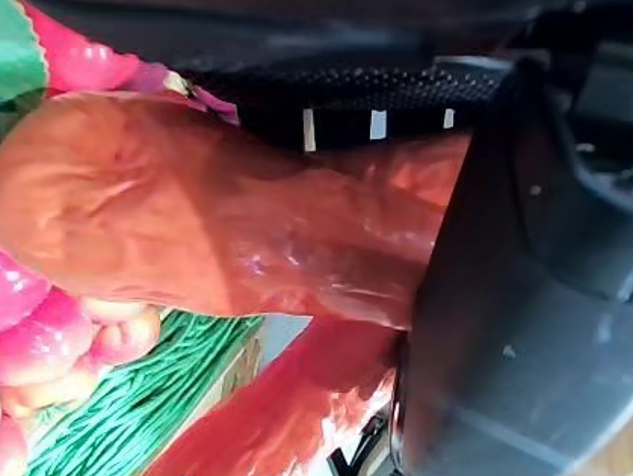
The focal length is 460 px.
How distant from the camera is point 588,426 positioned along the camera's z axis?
68 millimetres

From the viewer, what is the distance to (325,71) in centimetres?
7.1

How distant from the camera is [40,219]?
0.297 ft

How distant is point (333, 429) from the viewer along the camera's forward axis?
0.355 feet

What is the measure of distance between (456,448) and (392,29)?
7.2cm

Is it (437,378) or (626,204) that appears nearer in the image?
(626,204)

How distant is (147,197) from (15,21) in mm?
41

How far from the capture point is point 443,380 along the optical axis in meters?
0.08

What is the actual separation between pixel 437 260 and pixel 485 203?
0.02 metres

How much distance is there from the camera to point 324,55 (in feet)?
0.20

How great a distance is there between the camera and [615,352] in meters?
0.06

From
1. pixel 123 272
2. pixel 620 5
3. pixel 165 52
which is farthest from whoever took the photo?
pixel 123 272

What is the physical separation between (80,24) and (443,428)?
0.08m

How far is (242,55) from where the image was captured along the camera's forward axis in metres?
0.06

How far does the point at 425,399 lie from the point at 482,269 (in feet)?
0.11

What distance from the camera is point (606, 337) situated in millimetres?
56

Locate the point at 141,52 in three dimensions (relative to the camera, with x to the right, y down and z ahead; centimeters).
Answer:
(-2.4, -2.6, 6.7)

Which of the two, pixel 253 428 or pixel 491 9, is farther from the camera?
pixel 253 428

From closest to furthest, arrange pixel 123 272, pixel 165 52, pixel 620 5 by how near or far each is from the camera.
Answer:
1. pixel 620 5
2. pixel 165 52
3. pixel 123 272

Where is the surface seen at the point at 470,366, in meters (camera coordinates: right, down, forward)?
(0.025, 0.021, 0.071)

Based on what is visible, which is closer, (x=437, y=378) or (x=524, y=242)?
(x=524, y=242)

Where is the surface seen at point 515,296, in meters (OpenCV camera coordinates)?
(0.027, 0.008, 0.059)

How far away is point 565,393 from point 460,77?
0.172 feet
